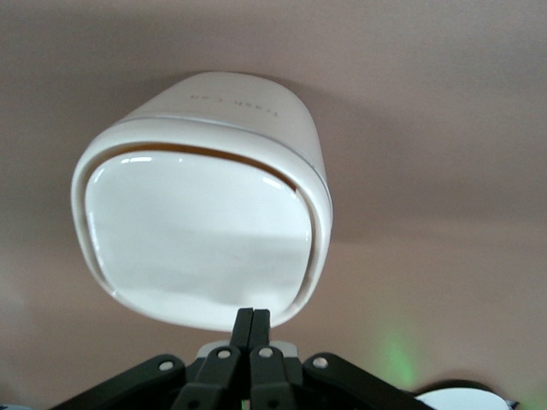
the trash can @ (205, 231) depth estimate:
15 cm
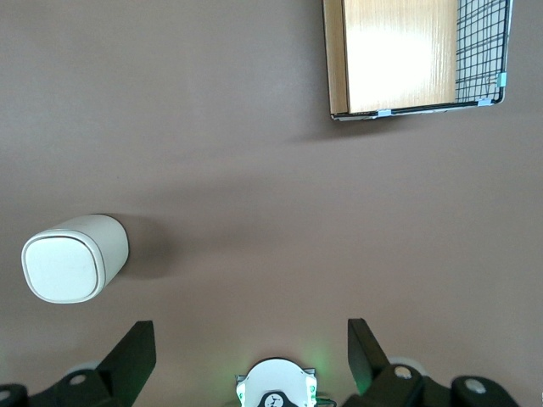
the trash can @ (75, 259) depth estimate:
54 cm
